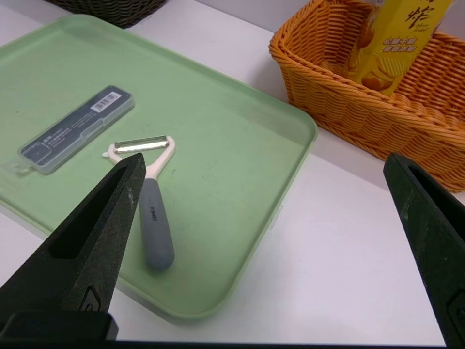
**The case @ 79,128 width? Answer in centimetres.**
3.7 centimetres

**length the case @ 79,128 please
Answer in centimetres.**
12.4 centimetres

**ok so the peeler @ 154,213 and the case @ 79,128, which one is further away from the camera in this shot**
the case

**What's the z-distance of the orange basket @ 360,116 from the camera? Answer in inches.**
12.8 inches

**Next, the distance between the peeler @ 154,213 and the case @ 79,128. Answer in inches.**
5.1 inches

